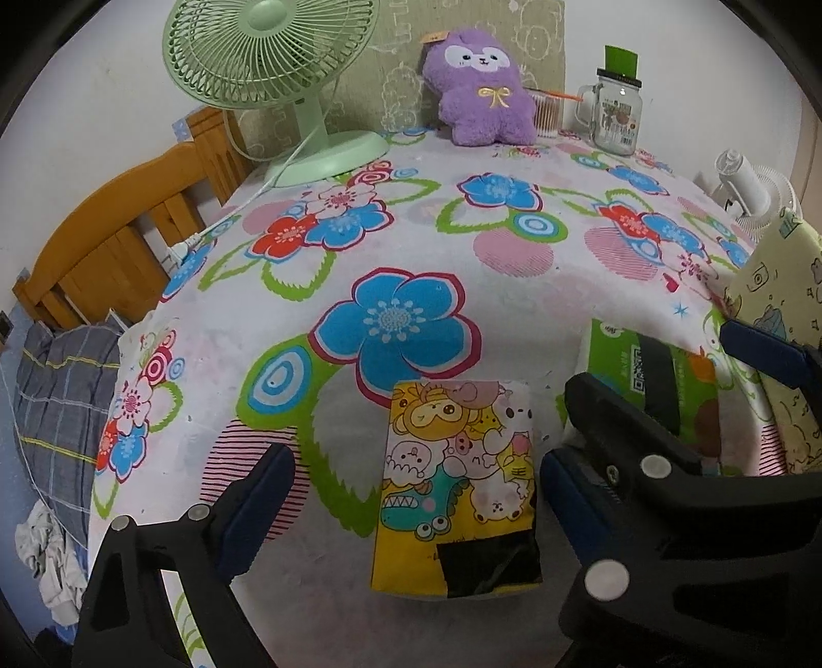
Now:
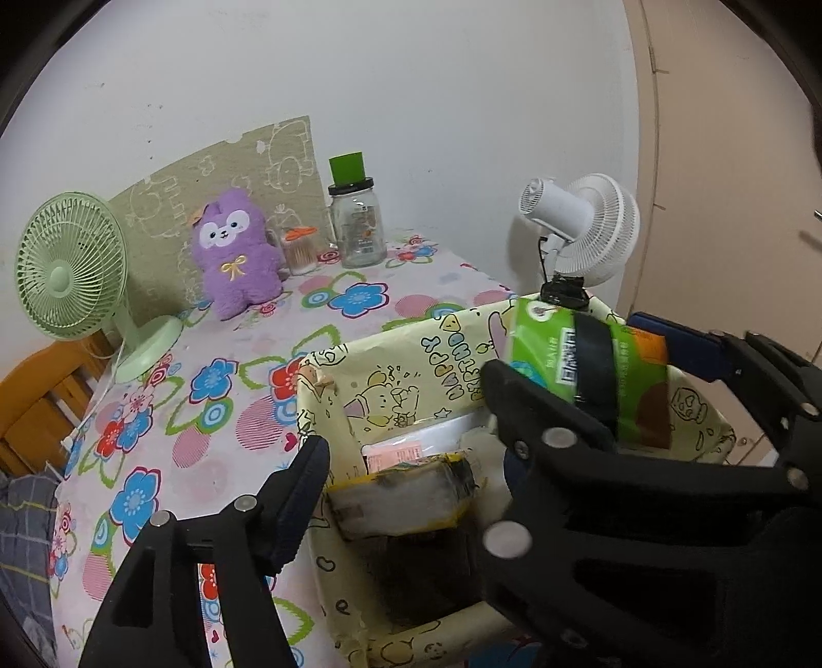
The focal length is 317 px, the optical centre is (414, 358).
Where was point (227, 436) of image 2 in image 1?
[580, 253]
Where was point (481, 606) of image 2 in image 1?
moved
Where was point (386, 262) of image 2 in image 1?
[635, 160]
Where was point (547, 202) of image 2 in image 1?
[743, 174]
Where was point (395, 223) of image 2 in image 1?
hidden
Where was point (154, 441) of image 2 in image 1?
[414, 237]
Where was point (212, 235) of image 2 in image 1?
[466, 57]
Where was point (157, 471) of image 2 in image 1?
[445, 276]
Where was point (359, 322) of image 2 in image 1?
[658, 200]
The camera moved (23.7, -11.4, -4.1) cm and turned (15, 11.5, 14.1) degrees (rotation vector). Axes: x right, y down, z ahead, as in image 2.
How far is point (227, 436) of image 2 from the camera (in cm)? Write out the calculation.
Match in image 1: (580, 253)
Lens distortion: too large to triangulate
Depth: about 25.8 cm
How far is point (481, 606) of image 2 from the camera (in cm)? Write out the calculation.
Match in image 1: it moved, so can't triangulate
Depth: about 7.7 cm
